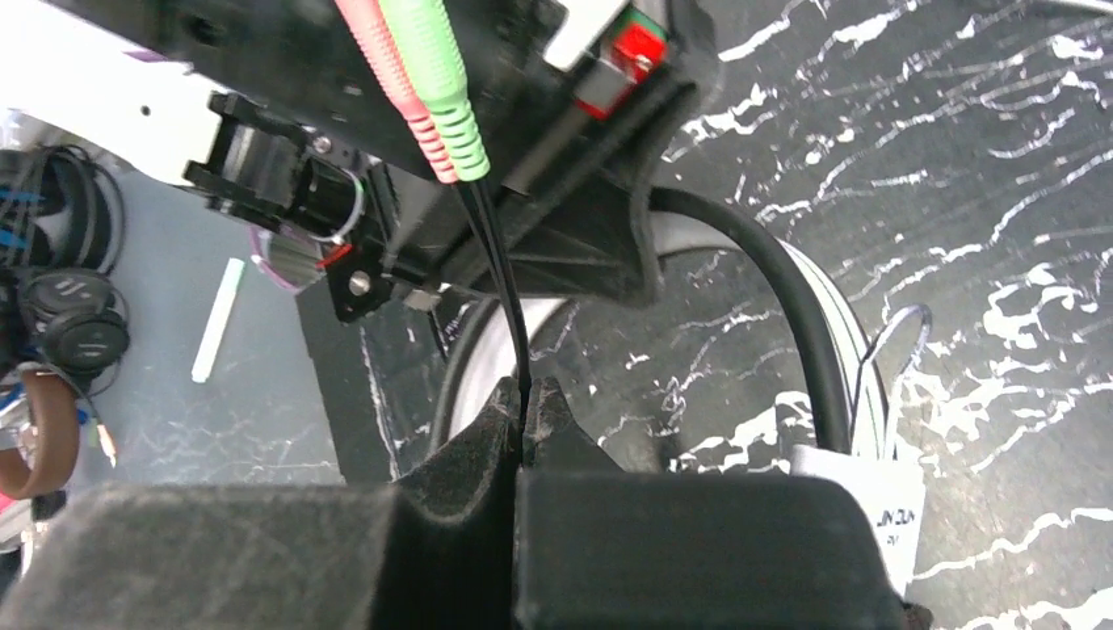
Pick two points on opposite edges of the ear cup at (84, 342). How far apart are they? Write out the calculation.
True size: about 6.7 cm
Opposite edges: (84, 310), (84, 373)
Size in the image = 373 - 310 = 63 px
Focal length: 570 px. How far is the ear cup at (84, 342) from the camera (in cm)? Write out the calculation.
Distance = focal length * true size / size in the image = 570 * 6.7 / 63 = 60.6 cm
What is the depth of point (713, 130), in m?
0.373
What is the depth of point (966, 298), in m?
0.297
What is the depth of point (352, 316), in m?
0.475
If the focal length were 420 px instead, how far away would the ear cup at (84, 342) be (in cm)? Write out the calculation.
Distance = focal length * true size / size in the image = 420 * 6.7 / 63 = 44.7 cm
